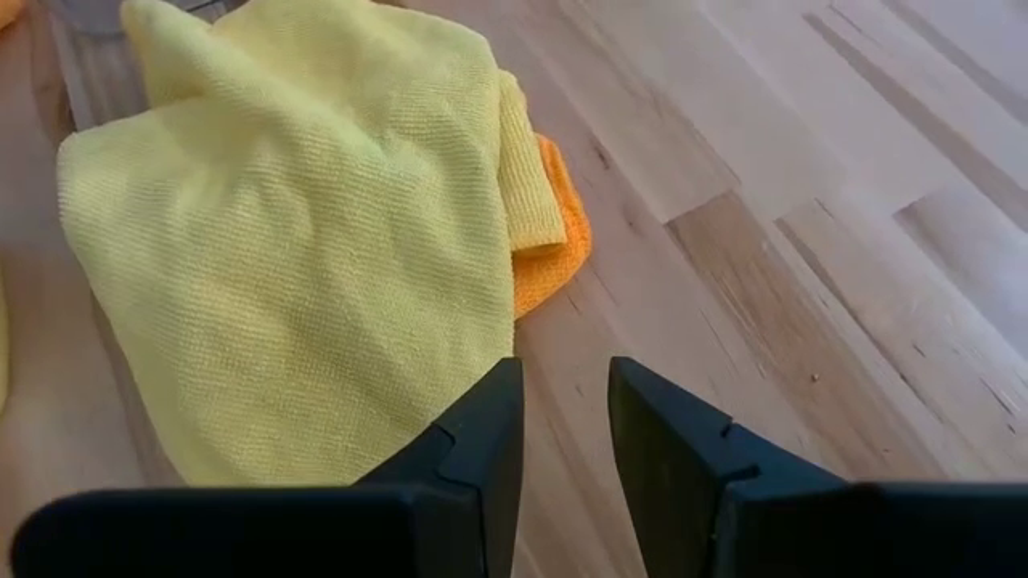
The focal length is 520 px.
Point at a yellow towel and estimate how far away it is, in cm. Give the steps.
Location: (291, 241)
Opposite edges: (101, 304), (526, 110)
Span in pixels = √((526 - 101)² + (304 - 110)²) = 467 px
Physical span ≈ 16.3 cm
Distance = focal length · physical span / span in pixels = 520 · 16.3 / 467 = 18.1 cm
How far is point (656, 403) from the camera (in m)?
0.08
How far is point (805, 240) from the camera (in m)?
0.23
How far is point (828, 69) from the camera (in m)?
0.26
